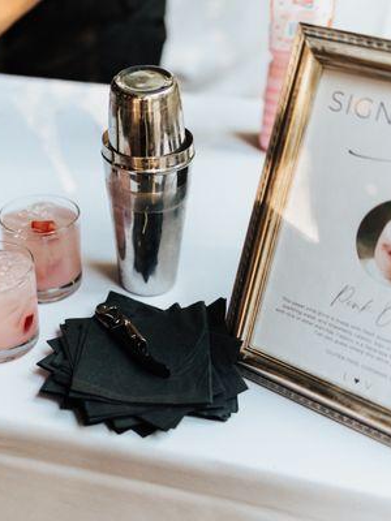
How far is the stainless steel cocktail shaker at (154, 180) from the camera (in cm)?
69.5
